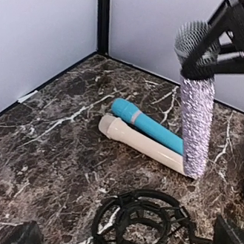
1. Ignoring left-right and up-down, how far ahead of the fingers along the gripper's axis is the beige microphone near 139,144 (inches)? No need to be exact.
14 inches ahead.
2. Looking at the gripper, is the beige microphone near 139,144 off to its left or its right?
My answer: right.
